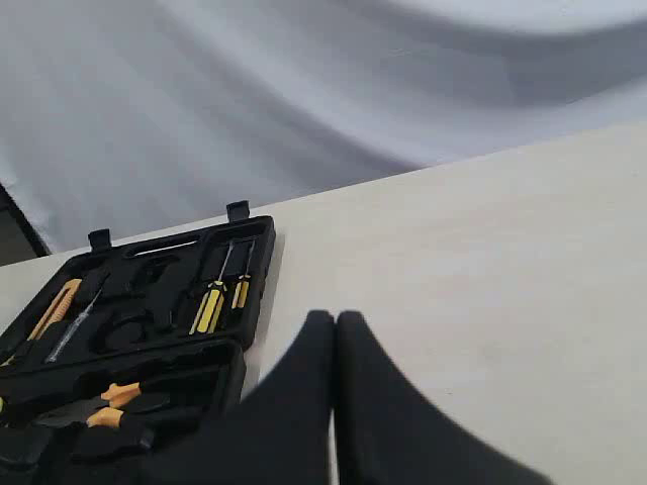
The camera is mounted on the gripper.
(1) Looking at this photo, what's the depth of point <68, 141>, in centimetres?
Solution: 102.7 centimetres
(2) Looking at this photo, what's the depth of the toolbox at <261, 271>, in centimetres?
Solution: 51.9 centimetres
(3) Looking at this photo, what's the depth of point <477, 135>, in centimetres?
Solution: 94.1 centimetres
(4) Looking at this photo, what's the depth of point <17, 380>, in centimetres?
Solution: 44.3 centimetres
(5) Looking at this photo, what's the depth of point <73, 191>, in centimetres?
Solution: 108.7 centimetres
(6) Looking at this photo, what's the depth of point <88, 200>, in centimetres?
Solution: 109.5 centimetres
